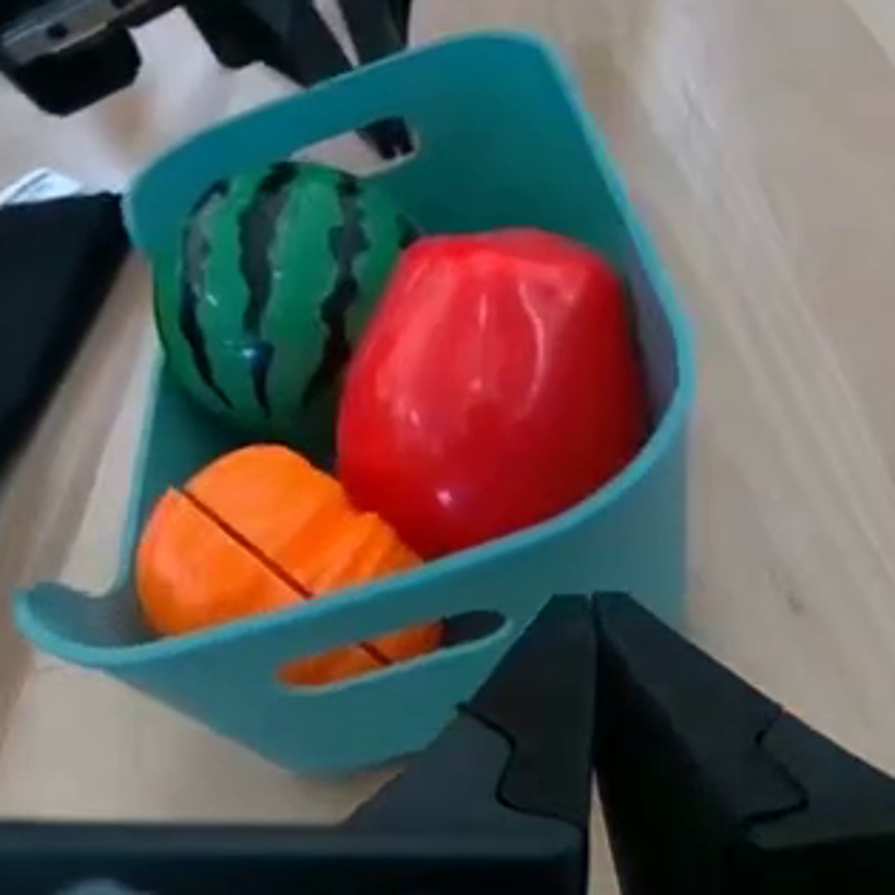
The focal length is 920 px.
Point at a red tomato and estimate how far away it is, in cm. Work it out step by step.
Location: (495, 421)
Endpoints: (341, 404), (641, 378)
Span in the image = sqrt((641 - 341)^2 + (404 - 378)^2) = 301 px
Actual span: about 4.8 cm
Depth = focal length * actual span / span in the image = 920 * 4.8 / 301 = 14.7 cm
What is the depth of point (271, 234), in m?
0.176
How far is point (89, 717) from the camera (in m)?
0.186
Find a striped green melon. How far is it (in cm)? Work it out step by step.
Location: (299, 231)
Endpoints: (221, 415), (326, 167)
Span in the image = sqrt((326 - 221)^2 + (415 - 167)^2) = 269 px
Actual span: about 5.4 cm
Depth = focal length * actual span / span in the image = 920 * 5.4 / 269 = 18.5 cm
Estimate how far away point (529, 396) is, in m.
0.138
